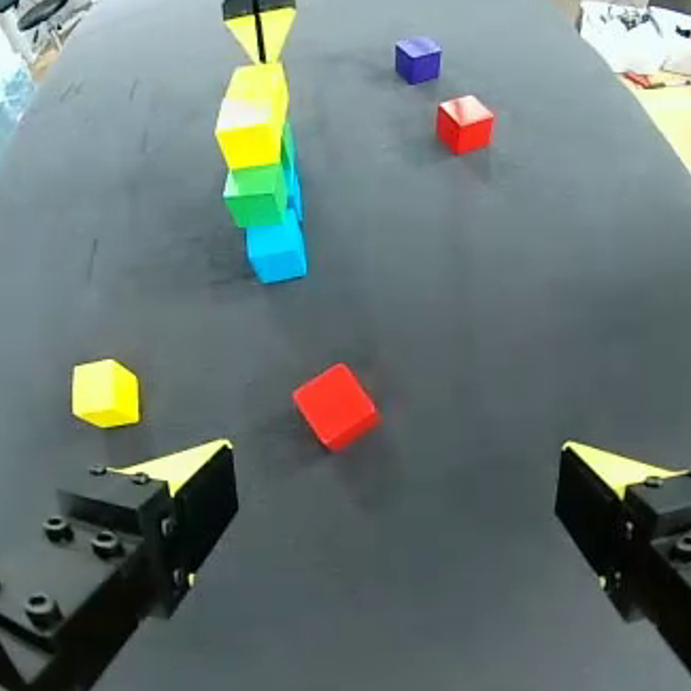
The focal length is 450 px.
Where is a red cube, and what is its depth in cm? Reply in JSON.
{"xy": [336, 400], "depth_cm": 20.6}
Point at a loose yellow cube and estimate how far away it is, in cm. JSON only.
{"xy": [109, 392], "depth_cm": 20.3}
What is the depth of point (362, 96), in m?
0.36
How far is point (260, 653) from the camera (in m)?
0.16
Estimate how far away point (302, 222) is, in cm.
29.3
